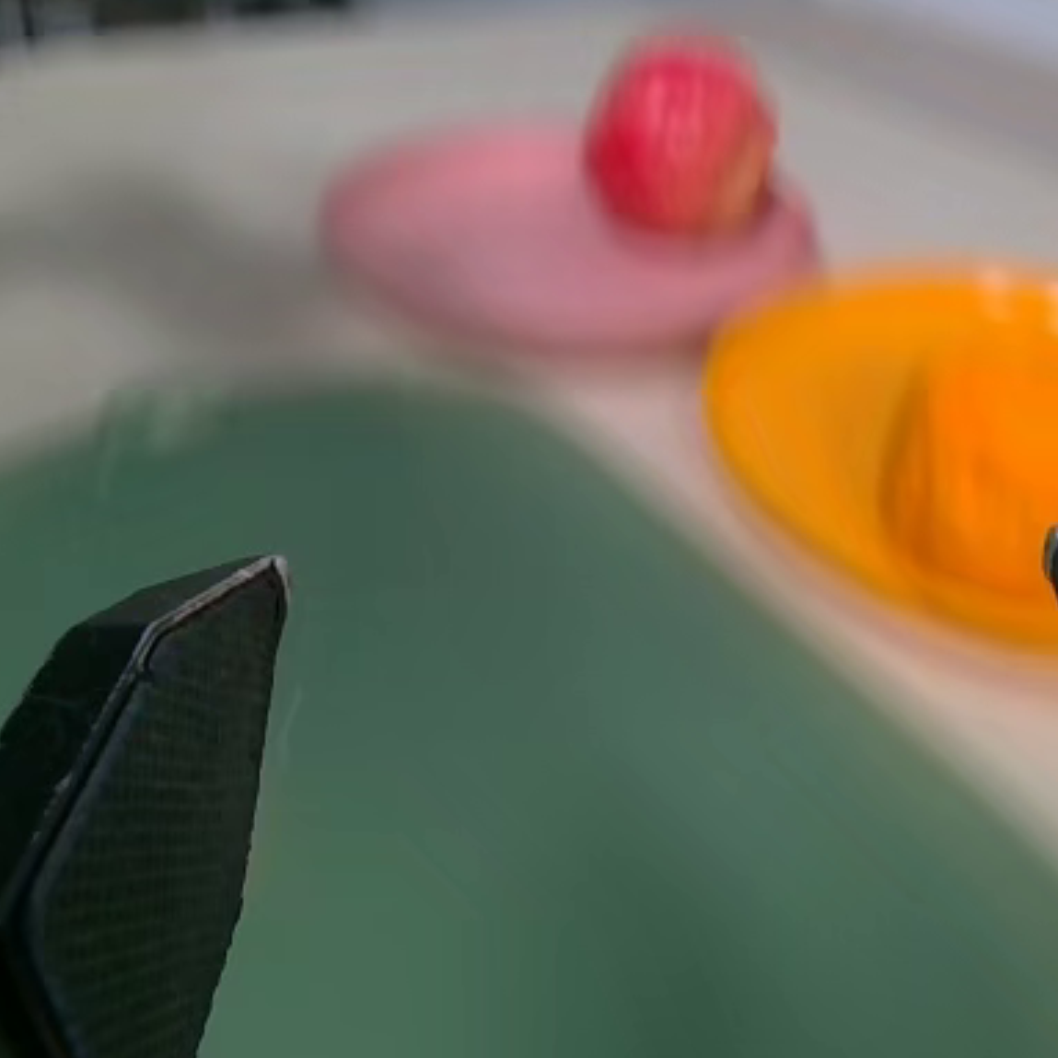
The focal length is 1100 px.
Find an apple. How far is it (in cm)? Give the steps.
Location: (680, 128)
Opposite edges: (680, 37), (680, 233)
Apparent size = 233 - 37 = 196 px
Physical size ≈ 7.8 cm
Distance = focal length * physical size / apparent size = 1100 * 7.8 / 196 = 43.8 cm
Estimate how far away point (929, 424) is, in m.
0.31
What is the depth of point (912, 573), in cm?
28.7
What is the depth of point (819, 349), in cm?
38.0
